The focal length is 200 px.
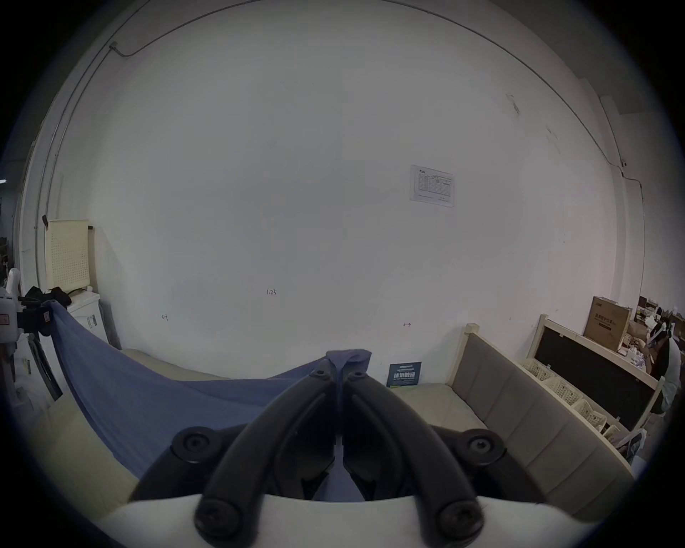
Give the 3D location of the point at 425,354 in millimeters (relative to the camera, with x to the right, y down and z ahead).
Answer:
(421, 407, 933)

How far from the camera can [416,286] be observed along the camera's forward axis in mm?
865

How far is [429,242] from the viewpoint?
833mm

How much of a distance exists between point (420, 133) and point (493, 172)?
0.46 meters

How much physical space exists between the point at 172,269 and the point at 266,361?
2.125ft

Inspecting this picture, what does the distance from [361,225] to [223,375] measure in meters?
1.02

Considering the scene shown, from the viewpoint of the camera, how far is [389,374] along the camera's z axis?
932 millimetres

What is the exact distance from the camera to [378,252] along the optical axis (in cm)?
82.4

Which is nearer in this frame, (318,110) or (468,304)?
(318,110)

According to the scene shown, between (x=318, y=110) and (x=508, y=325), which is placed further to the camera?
(x=508, y=325)

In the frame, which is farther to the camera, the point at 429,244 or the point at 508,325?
the point at 508,325

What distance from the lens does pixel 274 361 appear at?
2.860 feet

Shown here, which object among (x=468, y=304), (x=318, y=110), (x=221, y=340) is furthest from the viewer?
(x=468, y=304)

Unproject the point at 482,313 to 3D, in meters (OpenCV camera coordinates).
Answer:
(0.759, 0.212, 0.925)

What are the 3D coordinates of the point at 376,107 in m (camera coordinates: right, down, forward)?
(0.151, -0.747, 0.703)

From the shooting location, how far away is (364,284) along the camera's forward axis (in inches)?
33.20

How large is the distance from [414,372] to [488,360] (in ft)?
1.32

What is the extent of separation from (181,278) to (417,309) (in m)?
1.13

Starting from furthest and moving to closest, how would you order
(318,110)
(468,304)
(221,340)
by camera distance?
(468,304) > (221,340) > (318,110)

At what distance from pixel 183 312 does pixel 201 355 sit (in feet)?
0.80

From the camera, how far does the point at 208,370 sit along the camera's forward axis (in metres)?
0.85

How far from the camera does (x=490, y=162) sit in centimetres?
78.2

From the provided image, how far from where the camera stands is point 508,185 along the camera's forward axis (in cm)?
81.0
